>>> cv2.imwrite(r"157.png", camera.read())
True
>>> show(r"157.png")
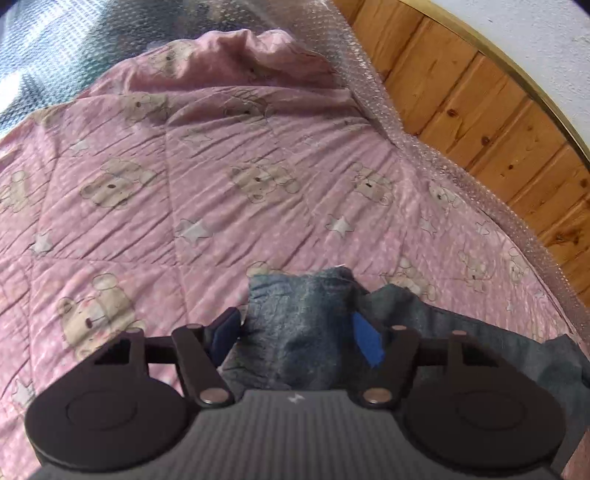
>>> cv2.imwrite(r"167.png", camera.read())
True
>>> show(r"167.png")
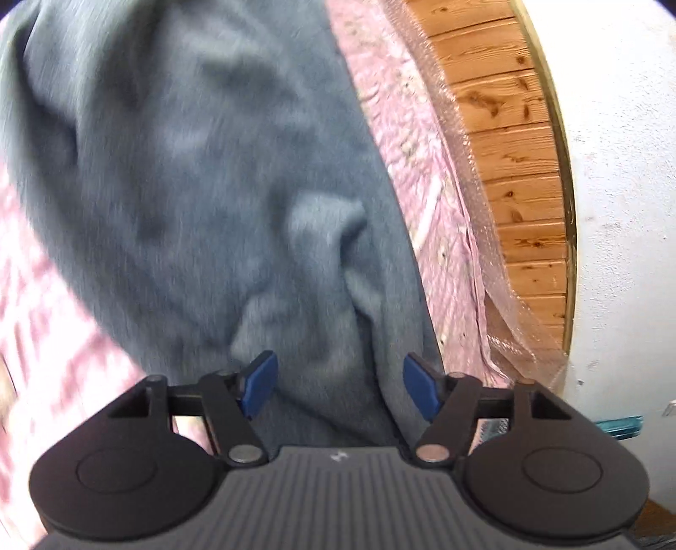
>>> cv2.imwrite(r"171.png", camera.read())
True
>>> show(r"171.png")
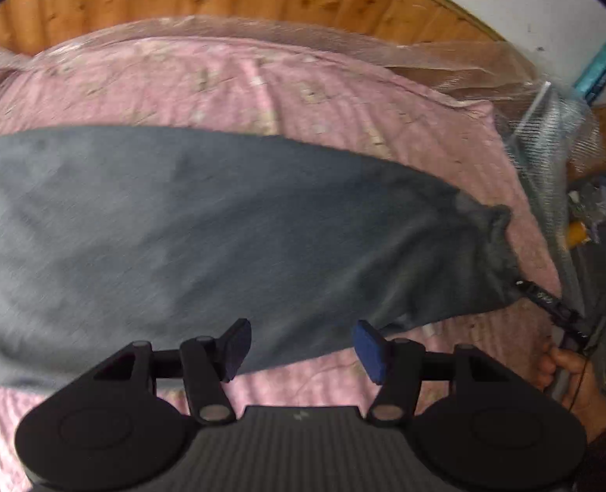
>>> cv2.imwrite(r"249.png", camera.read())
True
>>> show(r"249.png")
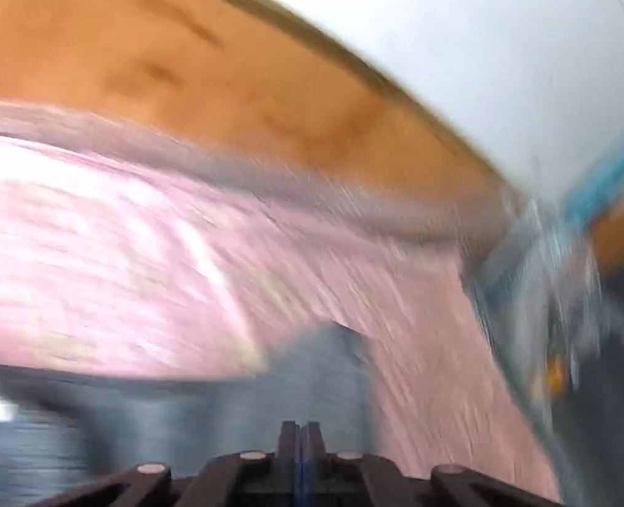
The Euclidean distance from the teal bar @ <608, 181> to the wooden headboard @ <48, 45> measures 111.2 centimetres.
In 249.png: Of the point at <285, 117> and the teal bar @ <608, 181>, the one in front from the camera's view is the point at <285, 117>.
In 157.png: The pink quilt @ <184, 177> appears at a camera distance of 22.8 centimetres.
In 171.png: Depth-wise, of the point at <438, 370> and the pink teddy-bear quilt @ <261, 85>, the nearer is the point at <438, 370>.
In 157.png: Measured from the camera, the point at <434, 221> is 31.7 centimetres away.
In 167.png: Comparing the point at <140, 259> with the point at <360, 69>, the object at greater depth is the point at <360, 69>.
